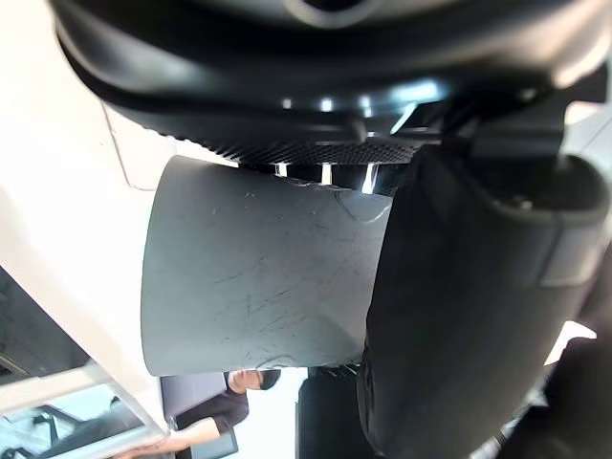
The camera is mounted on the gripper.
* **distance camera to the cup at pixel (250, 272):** 3 inches
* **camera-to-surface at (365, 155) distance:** 3 inches
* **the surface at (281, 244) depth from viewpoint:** 3 inches
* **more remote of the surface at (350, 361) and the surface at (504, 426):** the surface at (350, 361)
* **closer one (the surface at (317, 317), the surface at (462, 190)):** the surface at (462, 190)
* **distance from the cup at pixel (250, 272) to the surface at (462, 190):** 2 inches
